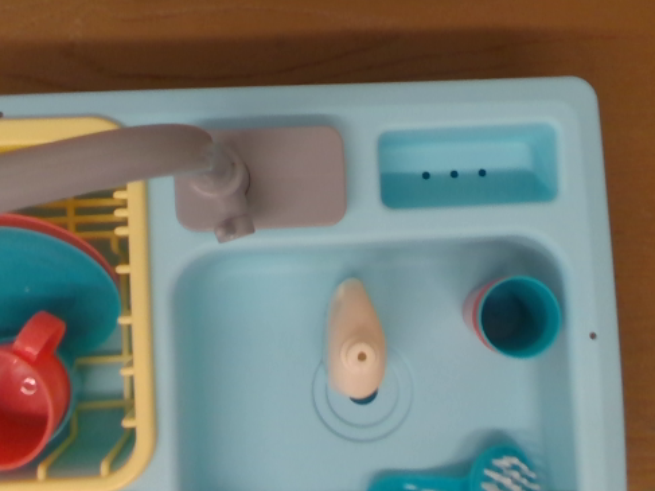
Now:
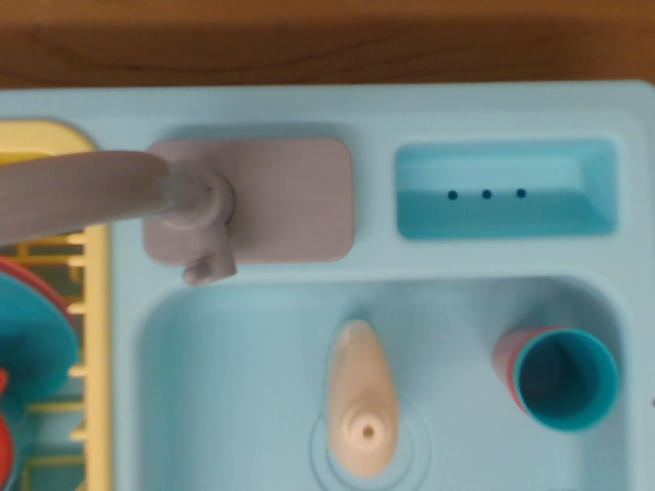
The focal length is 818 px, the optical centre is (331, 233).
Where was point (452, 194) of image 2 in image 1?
[426, 174]
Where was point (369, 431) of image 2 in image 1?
[362, 356]
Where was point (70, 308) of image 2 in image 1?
[117, 269]
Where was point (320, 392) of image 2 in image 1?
[320, 343]
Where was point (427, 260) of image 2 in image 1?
[405, 224]
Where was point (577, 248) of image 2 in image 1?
[526, 212]
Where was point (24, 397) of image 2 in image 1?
[74, 352]
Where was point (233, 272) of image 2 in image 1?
[252, 231]
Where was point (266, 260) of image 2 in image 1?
[276, 225]
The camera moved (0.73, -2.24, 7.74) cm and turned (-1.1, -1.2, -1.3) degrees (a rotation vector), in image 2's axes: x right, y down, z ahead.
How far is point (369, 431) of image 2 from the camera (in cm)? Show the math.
Same point in image 1: (362, 356)
Lens distortion: small
With the camera's turn undone = (362, 356) rotated by (1.1, 1.2, 1.3) degrees = (376, 341)
Shift in y = 341 - 431 = -90 px
Pixels from centre = 341 - 233 = 108 px
Depth = (focal length * move down - pixels from centre * move ahead) / shift = (818 * (-2.24) - 108 * 7.74) / (-90) = (-1832.32 - 835.92) / (-90) = -2668.24 / (-90) = 29.6 cm
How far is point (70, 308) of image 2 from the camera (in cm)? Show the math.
Same point in image 1: (117, 269)
Lens distortion: small
With the camera's turn undone = (117, 269) rotated by (1.1, 1.2, 1.3) degrees = (135, 248)
Shift in x = 135 - 70 = 65 px
Pixels from centre = 135 - 331 = -196 px
Depth = (focal length * move right - pixels from centre * move ahead) / shift = (818 * 0.73 - (-196) * 7.74) / 65 = (597.14 - (-1517.04)) / 65 = 2114.18 / 65 = 32.5 cm
